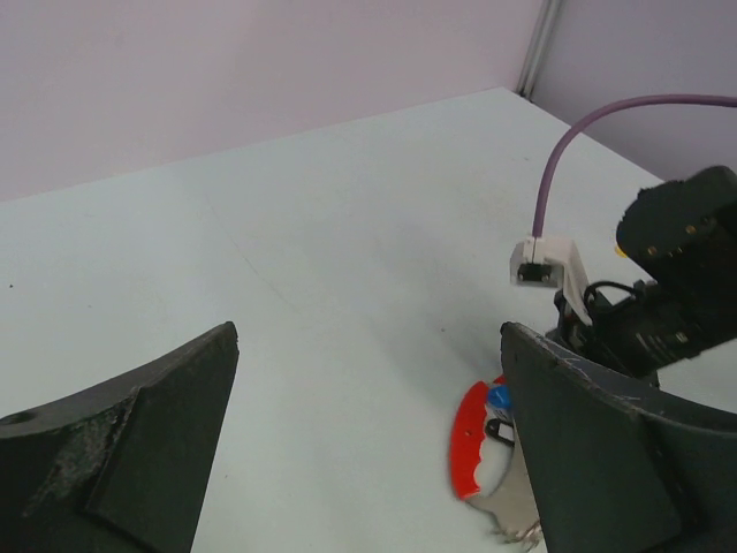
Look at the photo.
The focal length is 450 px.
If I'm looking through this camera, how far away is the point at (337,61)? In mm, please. 713 millimetres.
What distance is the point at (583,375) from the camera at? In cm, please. 9.9 centimetres.
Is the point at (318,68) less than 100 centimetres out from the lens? Yes.
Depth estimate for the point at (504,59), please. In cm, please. 91.4 centimetres.
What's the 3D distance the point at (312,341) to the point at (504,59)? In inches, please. 29.9 inches.
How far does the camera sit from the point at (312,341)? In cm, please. 46.6 centimetres.
